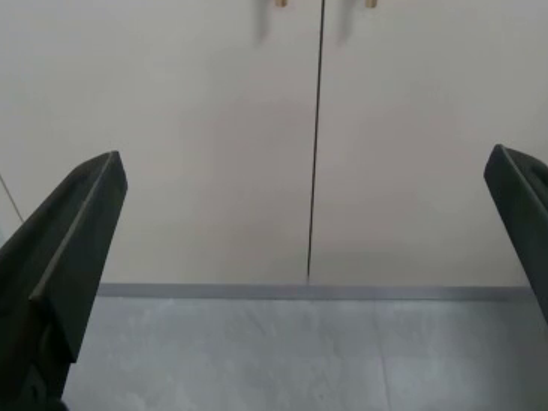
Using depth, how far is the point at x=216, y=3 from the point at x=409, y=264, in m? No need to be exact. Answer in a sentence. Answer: The distance separating the point at x=216, y=3 and the point at x=409, y=264 is roughly 0.46 meters.
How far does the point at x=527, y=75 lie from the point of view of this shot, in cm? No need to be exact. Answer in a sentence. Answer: In camera coordinates, the point at x=527, y=75 has a depth of 49 centimeters.
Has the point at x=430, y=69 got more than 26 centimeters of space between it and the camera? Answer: yes
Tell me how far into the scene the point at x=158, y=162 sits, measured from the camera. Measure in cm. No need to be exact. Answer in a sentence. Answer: The estimated depth of the point at x=158, y=162 from the camera is 58 centimeters.
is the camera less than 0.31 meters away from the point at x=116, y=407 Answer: no
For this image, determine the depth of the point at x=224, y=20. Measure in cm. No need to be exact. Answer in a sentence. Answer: From the viewpoint of this photo, the point at x=224, y=20 is 46 centimeters away.
